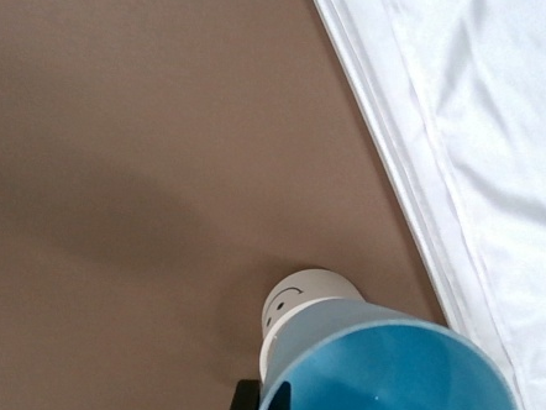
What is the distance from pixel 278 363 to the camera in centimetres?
14.6

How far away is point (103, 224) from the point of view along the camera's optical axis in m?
0.386

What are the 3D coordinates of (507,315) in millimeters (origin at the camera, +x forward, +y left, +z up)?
(384, -195, -92)

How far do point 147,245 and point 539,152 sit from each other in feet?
1.047

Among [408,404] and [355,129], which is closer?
[408,404]

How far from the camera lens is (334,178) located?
0.388m

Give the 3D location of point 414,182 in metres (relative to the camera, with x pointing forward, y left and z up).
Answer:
(0.383, -0.114, 0.018)

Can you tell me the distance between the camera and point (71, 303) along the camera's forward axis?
0.392m

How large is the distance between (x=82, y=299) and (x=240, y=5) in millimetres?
264

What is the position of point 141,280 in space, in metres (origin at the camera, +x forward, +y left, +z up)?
(0.393, 0.108, -0.063)

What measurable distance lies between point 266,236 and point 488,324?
20.0cm

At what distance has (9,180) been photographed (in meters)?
0.379

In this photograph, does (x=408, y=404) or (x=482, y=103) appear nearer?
(x=408, y=404)

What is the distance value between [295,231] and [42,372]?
0.793ft

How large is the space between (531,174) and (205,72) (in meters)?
0.267

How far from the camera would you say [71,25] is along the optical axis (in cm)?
36.9

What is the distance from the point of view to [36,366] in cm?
39.5

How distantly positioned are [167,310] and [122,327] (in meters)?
0.040

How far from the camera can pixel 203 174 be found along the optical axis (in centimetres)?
38.6

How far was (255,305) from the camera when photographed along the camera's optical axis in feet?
1.312

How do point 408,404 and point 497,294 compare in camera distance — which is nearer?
point 408,404
